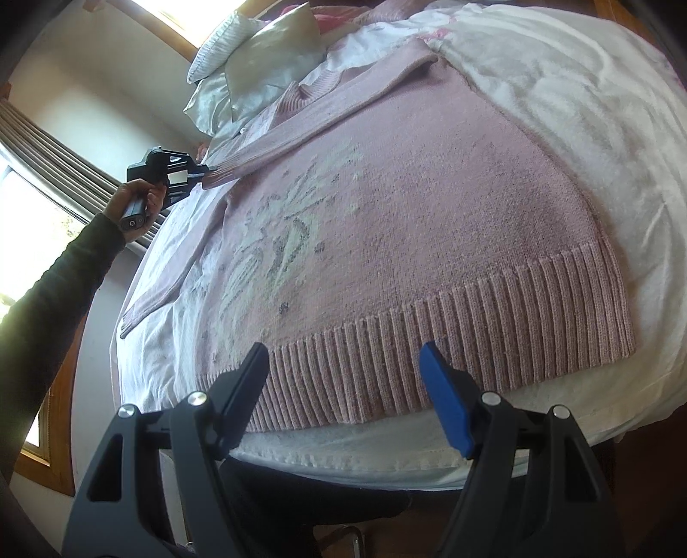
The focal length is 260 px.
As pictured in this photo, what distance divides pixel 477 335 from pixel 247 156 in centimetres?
49.3

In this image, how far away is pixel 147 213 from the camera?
32.9 centimetres

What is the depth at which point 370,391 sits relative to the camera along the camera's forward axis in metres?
0.173

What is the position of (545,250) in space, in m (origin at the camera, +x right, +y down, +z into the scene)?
(0.125, -0.018, 0.129)

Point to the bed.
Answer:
(601, 142)

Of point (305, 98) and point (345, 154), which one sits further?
point (305, 98)

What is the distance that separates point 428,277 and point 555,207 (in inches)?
4.12

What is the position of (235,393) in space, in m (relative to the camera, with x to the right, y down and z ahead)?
(-0.037, 0.038, 0.077)

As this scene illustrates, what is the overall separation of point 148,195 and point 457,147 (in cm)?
44.5

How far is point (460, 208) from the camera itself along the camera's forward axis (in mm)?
175

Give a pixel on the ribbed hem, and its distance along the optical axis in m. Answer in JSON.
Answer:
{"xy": [451, 339], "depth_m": 0.152}

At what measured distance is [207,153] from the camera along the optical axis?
1.003 m

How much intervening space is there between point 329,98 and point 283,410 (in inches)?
19.34

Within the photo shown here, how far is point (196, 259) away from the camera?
467 mm

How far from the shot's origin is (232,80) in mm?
776

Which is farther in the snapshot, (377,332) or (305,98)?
(305,98)

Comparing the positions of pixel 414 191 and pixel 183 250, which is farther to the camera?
pixel 183 250

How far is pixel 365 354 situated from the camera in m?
0.181

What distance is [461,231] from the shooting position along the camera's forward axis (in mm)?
169
